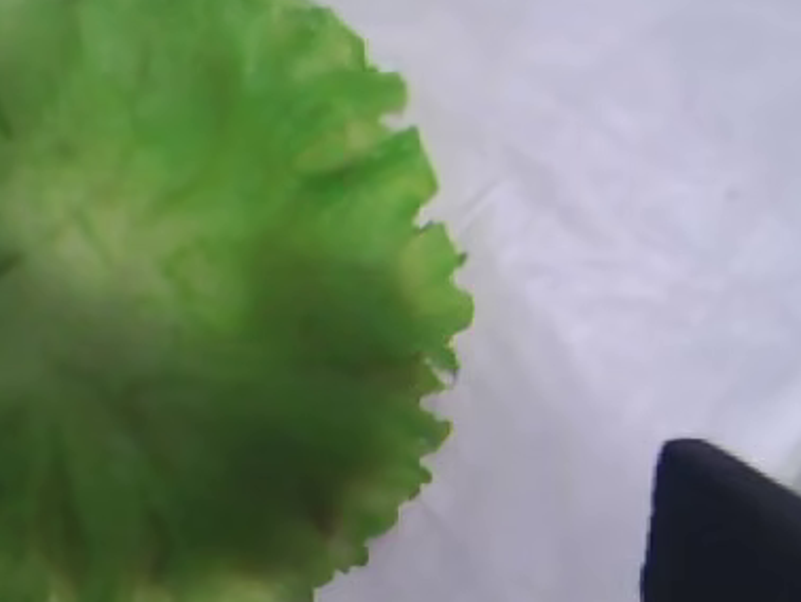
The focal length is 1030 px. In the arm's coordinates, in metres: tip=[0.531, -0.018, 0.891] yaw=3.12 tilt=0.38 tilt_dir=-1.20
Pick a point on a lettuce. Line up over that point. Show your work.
Lettuce: pixel (115, 278)
Where the gripper would land: (329, 473)
Error right in the image: about -0.036 m
Error up in the image: about 0.030 m
Image right, in the arm's axes = (cos(yaw), sin(yaw)) = (cos(3.12), sin(3.12)) = (-1.000, 0.022)
Image up, in the arm's axes = (-sin(yaw), cos(yaw)) = (-0.022, -1.000)
Move = error right * image right + error up * image up = -0.036 * (-1.000, 0.022) + 0.030 * (-0.022, -1.000) = (0.035, -0.031) m
Target = tip + move = (0.531, -0.018) + (0.035, -0.031) = (0.566, -0.049) m
Distance to move = sqrt(0.035^2 + (-0.031)^2) = 0.047 m
Lined up already (within 0.02 m)? 0.047 >= 0.02, so no
